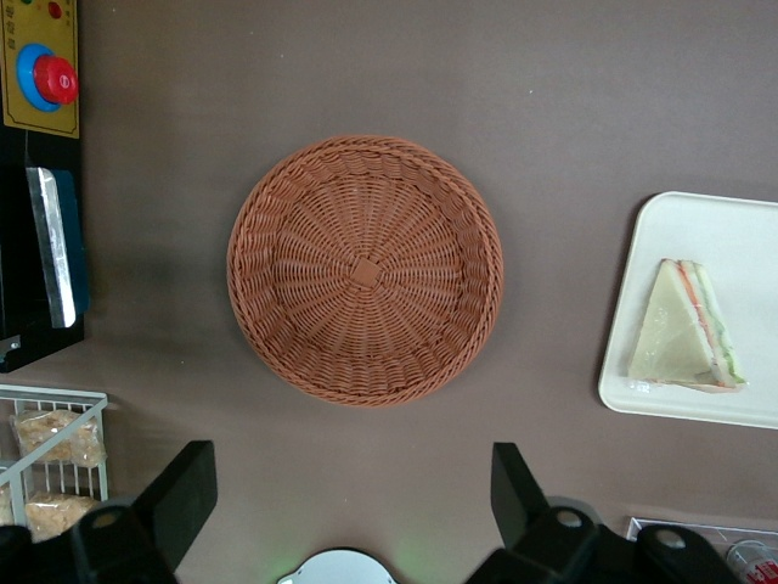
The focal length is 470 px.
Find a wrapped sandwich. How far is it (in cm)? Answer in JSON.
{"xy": [687, 327], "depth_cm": 52.8}
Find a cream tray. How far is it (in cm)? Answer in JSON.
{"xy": [743, 242], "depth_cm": 52.7}
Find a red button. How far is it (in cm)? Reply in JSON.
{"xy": [57, 80], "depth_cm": 44.5}
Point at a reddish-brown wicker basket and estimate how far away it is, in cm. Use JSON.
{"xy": [365, 268], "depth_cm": 53.5}
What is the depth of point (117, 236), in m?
0.552
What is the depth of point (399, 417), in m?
0.598
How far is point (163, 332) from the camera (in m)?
0.580
